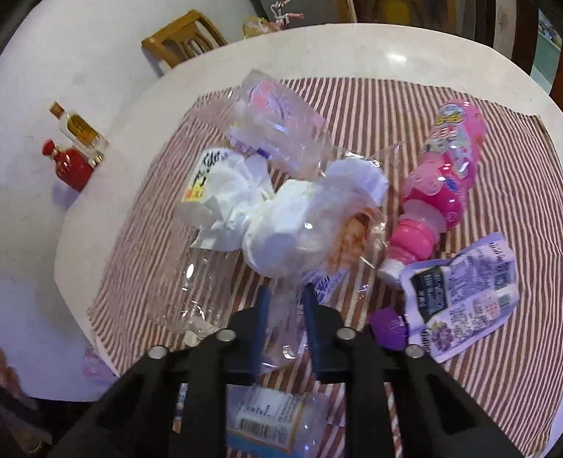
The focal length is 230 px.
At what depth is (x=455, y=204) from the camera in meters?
0.114

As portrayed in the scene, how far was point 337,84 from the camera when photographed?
10.18 inches

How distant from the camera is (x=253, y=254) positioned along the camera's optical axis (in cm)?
12.3

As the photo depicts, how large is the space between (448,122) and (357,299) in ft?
0.524

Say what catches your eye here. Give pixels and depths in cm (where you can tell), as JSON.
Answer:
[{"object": "clear bag", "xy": [276, 119]}, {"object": "purple pouch", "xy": [464, 297], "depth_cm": 10.6}, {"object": "blue-labelled bottle", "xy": [272, 430]}, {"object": "clear plastic wrapper", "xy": [312, 226]}, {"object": "pink bottle", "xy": [440, 186], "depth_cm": 11.7}]

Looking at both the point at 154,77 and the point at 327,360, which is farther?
the point at 154,77

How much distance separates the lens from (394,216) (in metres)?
0.164

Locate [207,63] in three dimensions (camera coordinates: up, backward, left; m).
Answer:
(0.465, -0.486, 0.211)

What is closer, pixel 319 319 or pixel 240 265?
pixel 319 319

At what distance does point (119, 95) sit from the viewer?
578 mm

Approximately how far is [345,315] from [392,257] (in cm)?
5.4

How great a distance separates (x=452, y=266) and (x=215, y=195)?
151 millimetres

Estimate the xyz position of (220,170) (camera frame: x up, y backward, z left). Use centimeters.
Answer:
(3.6, -13.6, 3.8)

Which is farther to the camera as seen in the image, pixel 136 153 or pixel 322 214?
pixel 136 153

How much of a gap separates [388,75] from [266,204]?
0.282 metres

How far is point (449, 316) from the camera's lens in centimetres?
10.8

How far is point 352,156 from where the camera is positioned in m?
0.200

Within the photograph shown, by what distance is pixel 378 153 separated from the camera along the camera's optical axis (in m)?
0.193
